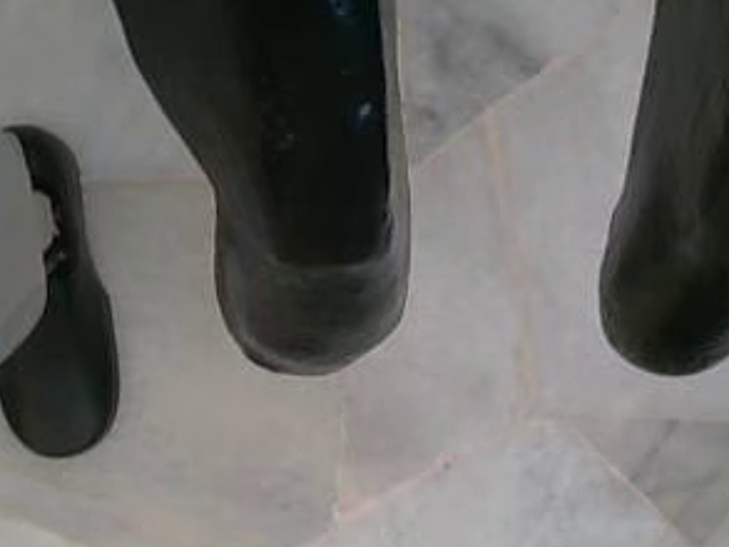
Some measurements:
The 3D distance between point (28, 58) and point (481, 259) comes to 0.29 m.
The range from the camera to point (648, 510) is 0.63 m.
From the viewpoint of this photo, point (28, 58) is 0.59 m away.
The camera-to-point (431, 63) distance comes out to 0.62 m.
